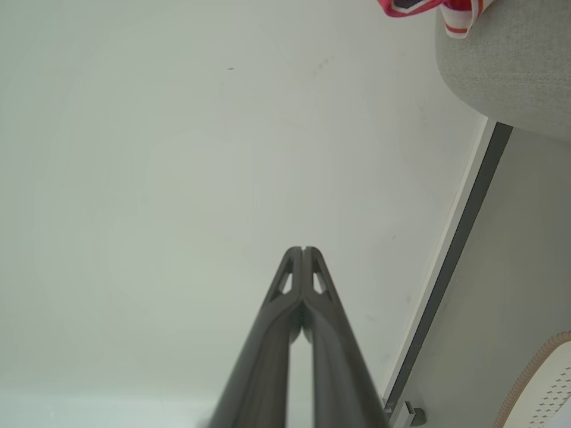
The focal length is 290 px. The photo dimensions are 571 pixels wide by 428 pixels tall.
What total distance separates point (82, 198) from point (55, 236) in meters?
0.130

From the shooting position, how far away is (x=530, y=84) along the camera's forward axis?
20.5 cm

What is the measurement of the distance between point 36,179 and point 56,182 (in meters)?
0.039

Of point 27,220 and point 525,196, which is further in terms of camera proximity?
point 27,220

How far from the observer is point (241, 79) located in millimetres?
561

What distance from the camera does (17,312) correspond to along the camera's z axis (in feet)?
2.561

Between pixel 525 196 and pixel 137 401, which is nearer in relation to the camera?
pixel 525 196

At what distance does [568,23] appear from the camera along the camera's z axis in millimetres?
158

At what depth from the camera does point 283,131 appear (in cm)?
59.9

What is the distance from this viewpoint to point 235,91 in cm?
57.0

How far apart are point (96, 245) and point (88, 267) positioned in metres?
0.071

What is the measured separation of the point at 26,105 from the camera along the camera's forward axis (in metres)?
0.576

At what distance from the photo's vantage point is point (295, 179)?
0.641 m

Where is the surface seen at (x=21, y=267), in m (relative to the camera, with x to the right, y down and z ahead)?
(-0.643, 0.130, 0.723)

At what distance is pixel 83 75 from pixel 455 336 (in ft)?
3.313

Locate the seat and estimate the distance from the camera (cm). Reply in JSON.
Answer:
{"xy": [569, 71], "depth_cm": 16.8}

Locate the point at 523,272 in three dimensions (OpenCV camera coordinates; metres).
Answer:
(0.475, 0.116, 0.535)

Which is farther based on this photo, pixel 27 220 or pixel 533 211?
pixel 27 220
